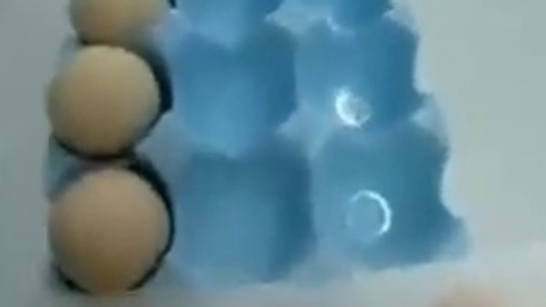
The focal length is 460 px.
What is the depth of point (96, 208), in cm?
13.0
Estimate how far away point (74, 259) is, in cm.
12.8
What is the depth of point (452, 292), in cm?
13.6
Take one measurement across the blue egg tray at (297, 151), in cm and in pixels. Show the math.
Physical span ~ 9.9 cm
Edge pixels: (166, 94), (416, 47)
Span in pixels = sqrt((416 - 166)**2 + (94 - 47)**2) = 254 px
